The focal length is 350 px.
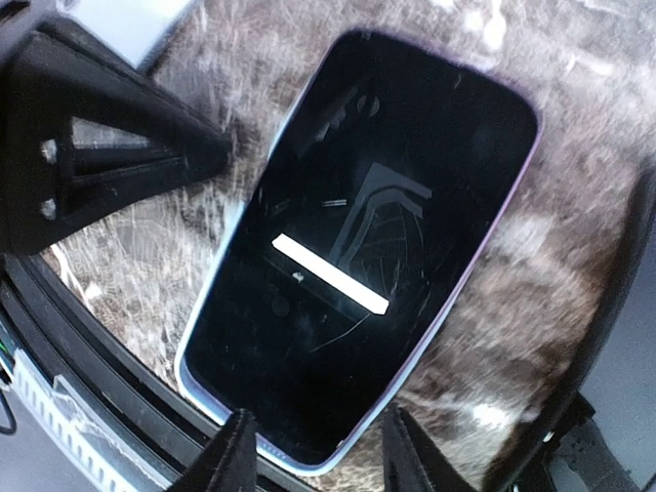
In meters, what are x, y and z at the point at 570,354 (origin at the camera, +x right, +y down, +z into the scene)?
(0.089, 0.038, 0.099)

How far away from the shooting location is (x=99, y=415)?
0.516ft

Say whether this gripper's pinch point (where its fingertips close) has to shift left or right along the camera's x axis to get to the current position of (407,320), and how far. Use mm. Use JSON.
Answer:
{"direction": "right", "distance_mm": 26}

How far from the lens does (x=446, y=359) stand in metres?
0.11

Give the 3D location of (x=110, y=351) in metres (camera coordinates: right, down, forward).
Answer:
(-0.107, 0.053, 0.153)

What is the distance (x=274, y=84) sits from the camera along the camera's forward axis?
0.411 feet

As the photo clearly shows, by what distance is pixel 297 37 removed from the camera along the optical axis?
122 mm

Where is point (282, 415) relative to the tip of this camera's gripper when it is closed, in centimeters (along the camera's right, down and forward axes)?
(-1.3, 0.8, 2.1)

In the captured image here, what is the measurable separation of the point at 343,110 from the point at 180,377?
117 millimetres

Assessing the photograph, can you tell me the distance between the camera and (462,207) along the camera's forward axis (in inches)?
3.80

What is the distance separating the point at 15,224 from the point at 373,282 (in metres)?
0.11

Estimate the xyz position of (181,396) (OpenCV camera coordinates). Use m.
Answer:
(-0.062, 0.068, 0.142)

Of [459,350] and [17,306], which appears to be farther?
[17,306]

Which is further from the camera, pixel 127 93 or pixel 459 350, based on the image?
pixel 459 350

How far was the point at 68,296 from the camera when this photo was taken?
0.531ft

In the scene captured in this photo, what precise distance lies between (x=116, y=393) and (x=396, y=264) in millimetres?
158

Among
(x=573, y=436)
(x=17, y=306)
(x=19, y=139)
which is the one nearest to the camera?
(x=19, y=139)

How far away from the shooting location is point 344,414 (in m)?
0.11

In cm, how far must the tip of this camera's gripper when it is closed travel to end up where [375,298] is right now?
4.2

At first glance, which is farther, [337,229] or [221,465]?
[337,229]

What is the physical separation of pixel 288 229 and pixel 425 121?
54mm

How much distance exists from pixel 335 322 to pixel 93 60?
0.11 m

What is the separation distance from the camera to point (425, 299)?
0.10 metres

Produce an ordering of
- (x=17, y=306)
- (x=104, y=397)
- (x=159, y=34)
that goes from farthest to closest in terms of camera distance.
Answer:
1. (x=17, y=306)
2. (x=104, y=397)
3. (x=159, y=34)

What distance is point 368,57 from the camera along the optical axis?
10.2cm

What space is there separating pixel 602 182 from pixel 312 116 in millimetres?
104

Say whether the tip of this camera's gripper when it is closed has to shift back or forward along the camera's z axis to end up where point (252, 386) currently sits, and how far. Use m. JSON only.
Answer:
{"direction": "forward", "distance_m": 0.024}
